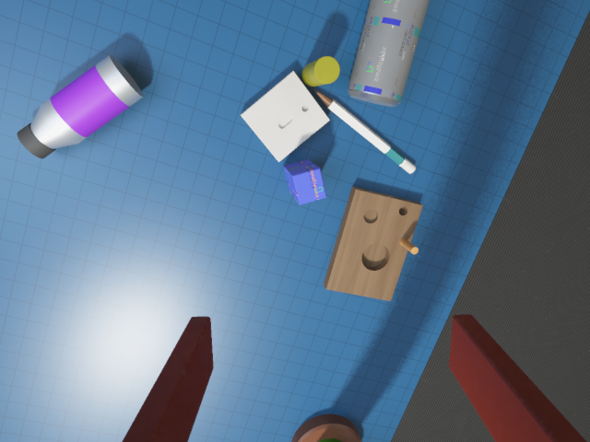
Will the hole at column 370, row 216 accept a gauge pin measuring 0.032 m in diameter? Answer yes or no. no
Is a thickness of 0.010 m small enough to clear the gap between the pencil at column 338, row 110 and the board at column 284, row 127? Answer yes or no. no
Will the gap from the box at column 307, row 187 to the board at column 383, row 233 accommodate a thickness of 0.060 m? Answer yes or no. no
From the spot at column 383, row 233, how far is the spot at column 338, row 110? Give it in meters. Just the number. 0.142
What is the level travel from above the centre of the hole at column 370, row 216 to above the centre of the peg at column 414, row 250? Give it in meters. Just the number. 0.050
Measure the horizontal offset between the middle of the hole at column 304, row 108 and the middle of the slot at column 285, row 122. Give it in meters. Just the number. 0.023
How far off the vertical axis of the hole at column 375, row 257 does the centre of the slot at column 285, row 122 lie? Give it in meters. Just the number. 0.179
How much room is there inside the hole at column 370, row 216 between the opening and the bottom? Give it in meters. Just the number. 0.005
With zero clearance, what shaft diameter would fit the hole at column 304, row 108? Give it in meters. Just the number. 0.007
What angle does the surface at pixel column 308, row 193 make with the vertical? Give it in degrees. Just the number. 90
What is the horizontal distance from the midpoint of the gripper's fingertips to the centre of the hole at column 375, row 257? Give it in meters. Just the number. 0.155
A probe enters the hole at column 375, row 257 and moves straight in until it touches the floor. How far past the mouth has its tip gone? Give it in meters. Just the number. 0.011
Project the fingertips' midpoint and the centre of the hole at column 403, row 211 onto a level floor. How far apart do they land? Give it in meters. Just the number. 0.160
